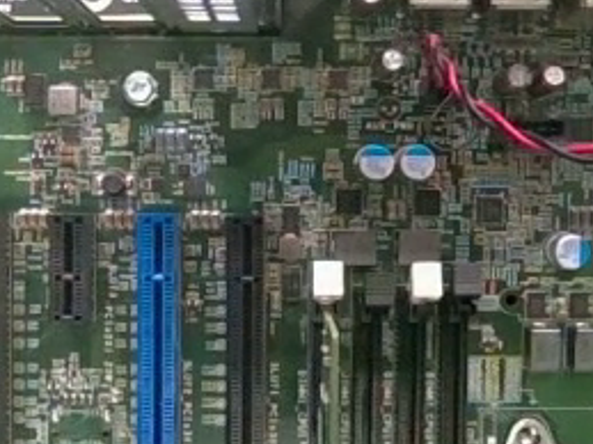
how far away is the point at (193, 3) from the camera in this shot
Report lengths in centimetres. 18.2 centimetres or so.
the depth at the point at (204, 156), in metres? 0.216 metres.
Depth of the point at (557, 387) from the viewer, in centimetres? Estimated at 21.9 centimetres.
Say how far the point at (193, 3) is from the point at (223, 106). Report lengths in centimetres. That's roughly 3.8 centimetres.
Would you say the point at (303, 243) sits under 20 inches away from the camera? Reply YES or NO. YES
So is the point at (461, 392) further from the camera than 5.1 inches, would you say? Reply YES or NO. YES
